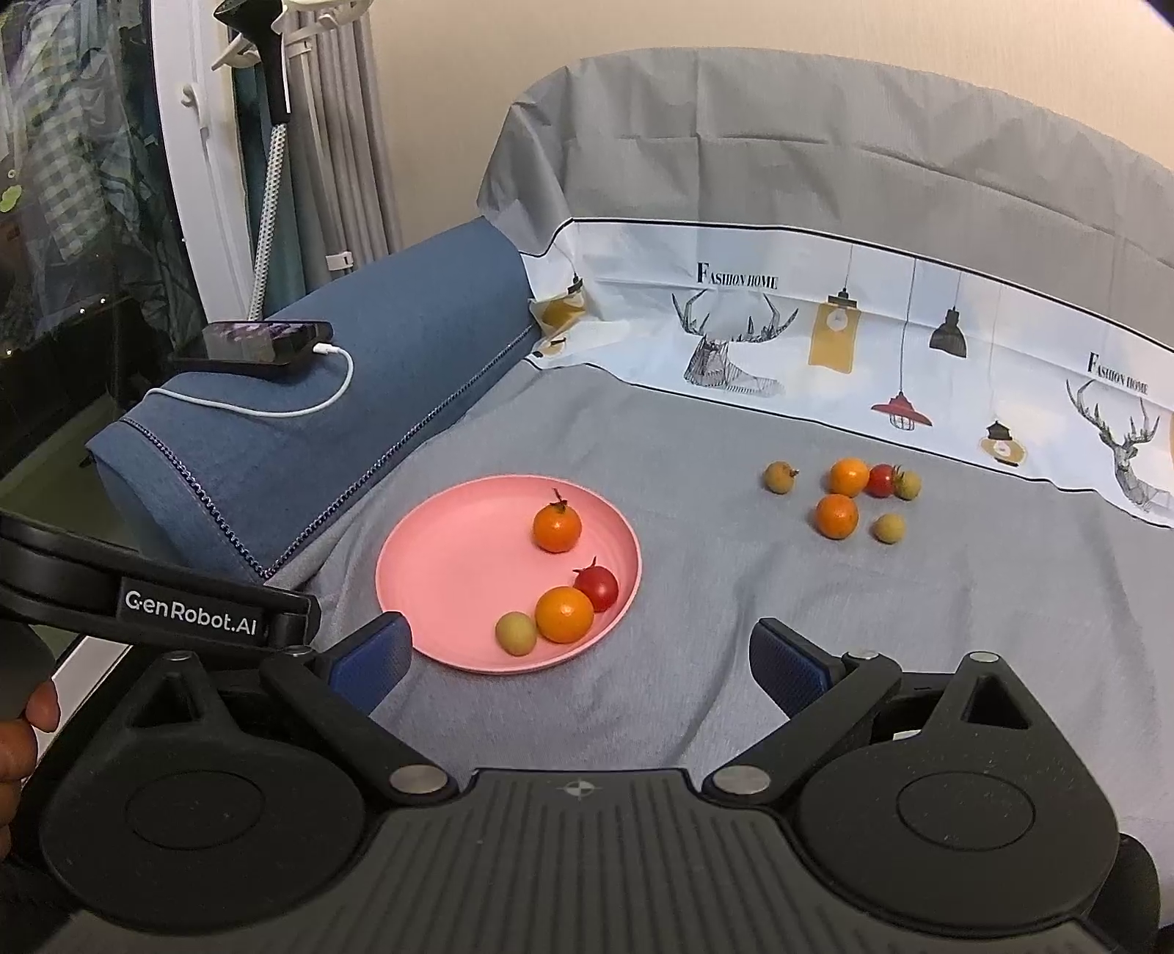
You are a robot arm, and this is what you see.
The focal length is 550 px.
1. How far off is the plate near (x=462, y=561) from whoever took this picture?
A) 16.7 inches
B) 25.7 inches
A
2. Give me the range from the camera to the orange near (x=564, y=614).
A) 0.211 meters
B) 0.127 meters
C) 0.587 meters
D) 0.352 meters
D
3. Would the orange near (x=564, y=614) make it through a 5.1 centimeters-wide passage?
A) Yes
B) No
A
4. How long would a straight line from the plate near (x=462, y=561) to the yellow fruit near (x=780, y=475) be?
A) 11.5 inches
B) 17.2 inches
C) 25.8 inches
A
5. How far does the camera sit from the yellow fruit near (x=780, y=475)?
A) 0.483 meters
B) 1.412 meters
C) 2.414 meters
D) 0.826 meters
A
